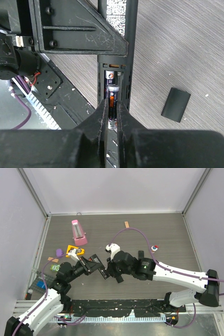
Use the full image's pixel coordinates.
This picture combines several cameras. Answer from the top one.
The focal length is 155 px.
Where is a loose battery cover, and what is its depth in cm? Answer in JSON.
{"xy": [176, 104], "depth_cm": 30.9}
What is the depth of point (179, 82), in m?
0.312
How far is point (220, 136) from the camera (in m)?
0.034
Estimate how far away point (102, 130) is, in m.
0.078
